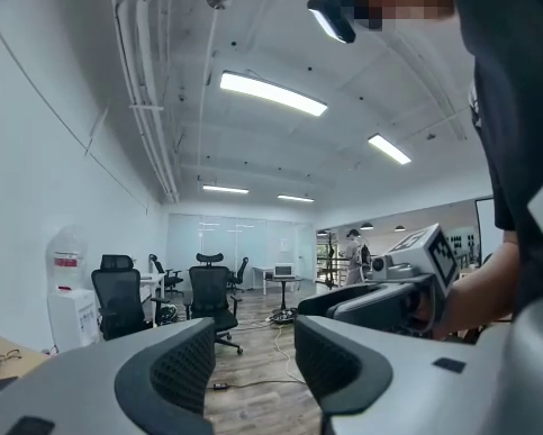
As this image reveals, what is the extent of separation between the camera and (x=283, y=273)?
3.27 m

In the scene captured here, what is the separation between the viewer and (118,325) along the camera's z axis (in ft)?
3.41

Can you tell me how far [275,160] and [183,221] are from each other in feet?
11.16

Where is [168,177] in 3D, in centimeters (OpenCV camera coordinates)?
(-223.3, -93.6, 330.6)

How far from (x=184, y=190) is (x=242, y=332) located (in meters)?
4.68

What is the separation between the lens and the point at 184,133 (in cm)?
339.3

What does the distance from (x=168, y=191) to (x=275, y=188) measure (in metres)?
3.83

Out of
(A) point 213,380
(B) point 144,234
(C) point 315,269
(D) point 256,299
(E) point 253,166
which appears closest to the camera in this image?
(A) point 213,380

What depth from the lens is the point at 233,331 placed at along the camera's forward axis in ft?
7.25

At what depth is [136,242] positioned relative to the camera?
2720 mm

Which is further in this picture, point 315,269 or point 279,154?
point 315,269

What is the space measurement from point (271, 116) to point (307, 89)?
0.90 metres

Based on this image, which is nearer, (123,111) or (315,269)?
(123,111)

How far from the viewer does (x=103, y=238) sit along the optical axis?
1.55 m

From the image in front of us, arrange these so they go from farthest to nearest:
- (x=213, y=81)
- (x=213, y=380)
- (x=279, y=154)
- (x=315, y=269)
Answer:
(x=315, y=269), (x=279, y=154), (x=213, y=81), (x=213, y=380)

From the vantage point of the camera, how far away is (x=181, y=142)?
366.1cm

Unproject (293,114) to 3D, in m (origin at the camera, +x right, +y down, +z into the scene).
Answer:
(0.460, -2.016, 3.097)

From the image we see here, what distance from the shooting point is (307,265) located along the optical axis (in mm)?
6276

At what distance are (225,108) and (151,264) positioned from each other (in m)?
4.08

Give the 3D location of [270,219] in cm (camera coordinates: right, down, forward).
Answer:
(-3.9, 7.6, 611.2)

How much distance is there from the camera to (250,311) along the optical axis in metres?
3.15

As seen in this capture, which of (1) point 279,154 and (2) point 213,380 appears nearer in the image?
(2) point 213,380

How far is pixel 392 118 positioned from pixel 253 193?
15.138 feet
